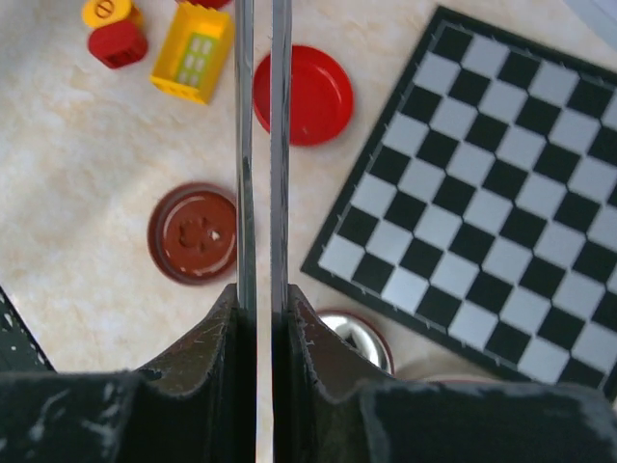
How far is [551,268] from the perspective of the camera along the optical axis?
416 mm

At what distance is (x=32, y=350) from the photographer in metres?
0.480

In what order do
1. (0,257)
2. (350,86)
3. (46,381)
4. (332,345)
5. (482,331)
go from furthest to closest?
(0,257) → (350,86) → (482,331) → (332,345) → (46,381)

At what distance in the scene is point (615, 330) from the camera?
1.335 feet

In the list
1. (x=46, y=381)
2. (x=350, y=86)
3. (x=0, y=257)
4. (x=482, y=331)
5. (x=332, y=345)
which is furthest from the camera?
(x=0, y=257)

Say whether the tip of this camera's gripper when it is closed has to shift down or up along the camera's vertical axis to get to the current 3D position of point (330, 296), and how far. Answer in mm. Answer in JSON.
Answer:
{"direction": "down", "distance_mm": 49}

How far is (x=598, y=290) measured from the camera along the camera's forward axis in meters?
0.411

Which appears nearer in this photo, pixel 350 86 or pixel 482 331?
pixel 482 331

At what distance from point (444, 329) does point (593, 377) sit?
13.9 cm

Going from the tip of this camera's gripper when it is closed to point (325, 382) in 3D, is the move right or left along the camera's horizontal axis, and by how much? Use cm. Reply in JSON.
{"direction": "right", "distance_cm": 1.8}

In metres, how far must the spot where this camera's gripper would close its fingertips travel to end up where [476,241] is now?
0.330

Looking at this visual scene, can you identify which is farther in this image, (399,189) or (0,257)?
(0,257)

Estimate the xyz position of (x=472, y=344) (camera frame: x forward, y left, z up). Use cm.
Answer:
(41.7, -15.9, -11.1)

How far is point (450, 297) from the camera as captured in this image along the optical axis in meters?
0.423

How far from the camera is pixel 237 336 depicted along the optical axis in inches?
4.09

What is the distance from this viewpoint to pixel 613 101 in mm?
423

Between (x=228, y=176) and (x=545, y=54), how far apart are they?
0.351 meters

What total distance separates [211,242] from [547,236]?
1.126ft

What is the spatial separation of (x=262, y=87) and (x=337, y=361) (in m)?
0.413

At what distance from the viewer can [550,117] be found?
42.8 cm

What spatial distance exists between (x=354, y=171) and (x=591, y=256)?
24.0 cm

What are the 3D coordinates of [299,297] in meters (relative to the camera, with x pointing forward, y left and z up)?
(0.126, 0.003, -0.020)

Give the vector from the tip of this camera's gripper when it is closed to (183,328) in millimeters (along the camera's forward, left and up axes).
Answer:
(318, 128, -89)

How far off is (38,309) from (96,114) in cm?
25.1

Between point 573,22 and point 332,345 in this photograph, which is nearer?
point 332,345

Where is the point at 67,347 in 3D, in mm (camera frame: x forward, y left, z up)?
(478, 290, -140)

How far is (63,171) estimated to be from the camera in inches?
19.53
